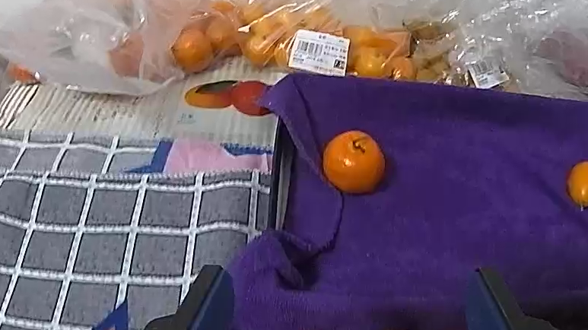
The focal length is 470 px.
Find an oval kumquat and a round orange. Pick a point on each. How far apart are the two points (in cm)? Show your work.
Oval kumquat: pixel (584, 183), depth ≈ 33.8 cm
Round orange: pixel (354, 162), depth ≈ 31.3 cm
Gap across the image ≈ 18.4 cm
Depth gap = 33.8 - 31.3 = 2.5 cm
Straight-line distance = sqrt(gap across the image^2 + depth gap^2) = sqrt(18.4^2 + 2.5^2) = 18.6 cm
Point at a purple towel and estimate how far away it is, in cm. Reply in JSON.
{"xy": [480, 191], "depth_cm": 35.0}
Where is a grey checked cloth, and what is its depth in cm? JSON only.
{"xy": [69, 236], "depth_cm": 27.7}
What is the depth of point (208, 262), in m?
0.274
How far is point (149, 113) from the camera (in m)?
0.373
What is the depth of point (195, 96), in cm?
39.5
